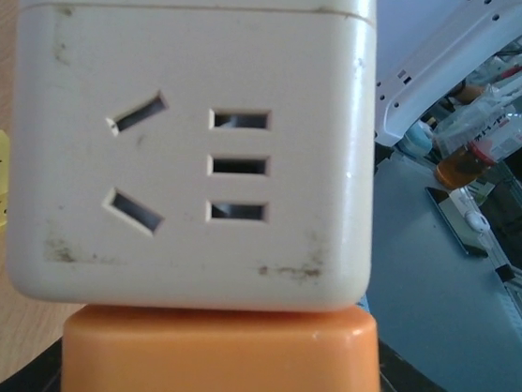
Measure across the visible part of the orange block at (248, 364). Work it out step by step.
Physical size: about 5.1 cm
Endpoints: (63, 364), (378, 364)
Size in the image = 378 - 63 = 315 px
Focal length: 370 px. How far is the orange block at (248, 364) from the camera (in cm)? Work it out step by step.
Distance from the camera = focal length * physical size / size in the image = 370 * 5.1 / 315 = 6.0 cm
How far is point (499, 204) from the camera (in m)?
3.38
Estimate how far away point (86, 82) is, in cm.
5.4
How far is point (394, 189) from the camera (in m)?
0.71
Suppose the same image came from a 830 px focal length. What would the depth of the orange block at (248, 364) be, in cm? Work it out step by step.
Distance from the camera = focal length * physical size / size in the image = 830 * 5.1 / 315 = 13.4 cm
